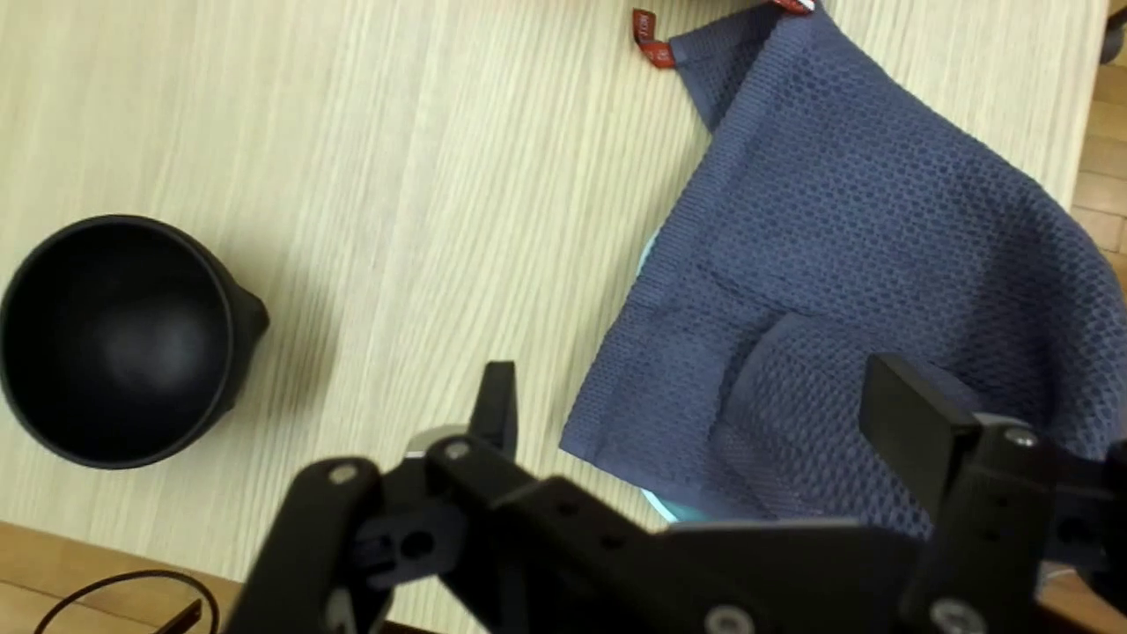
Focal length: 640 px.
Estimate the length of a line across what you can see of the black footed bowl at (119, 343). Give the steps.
Real span ≈ 12.4 cm
Opposite edges: (29, 434), (208, 251)
Span in the image = √((208 - 29)² + (434 - 251)²) = 256 px
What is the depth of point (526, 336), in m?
0.35
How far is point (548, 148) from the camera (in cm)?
35.8
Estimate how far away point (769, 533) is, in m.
0.09
